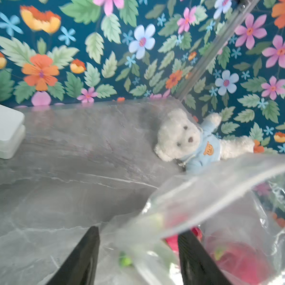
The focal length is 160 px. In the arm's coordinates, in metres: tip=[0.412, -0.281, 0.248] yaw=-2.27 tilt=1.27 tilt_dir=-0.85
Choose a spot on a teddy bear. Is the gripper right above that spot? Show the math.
Teddy bear: at (188, 142)
Where the gripper would land: (76, 279)
Gap right in the image ~ 0.203 m
Gap up in the image ~ 0.270 m
Image right, in the arm's axes = (cos(yaw), sin(yaw)) = (cos(-2.27), sin(-2.27)) = (-0.644, -0.765)
Image up, in the arm's axes = (-sin(yaw), cos(yaw)) = (0.765, -0.644)
Move = gap right * image right + gap up * image up = 0.203 * (-0.644, -0.765) + 0.270 * (0.765, -0.644) = (0.076, -0.329) m
Goal = tip + move = (0.412, -0.281) + (0.076, -0.329) = (0.488, -0.610) m
Length of the move = sqrt(0.076**2 + (-0.329)**2) = 0.338 m
Lined up (within 0.02 m)? 0.338 >= 0.02, so no
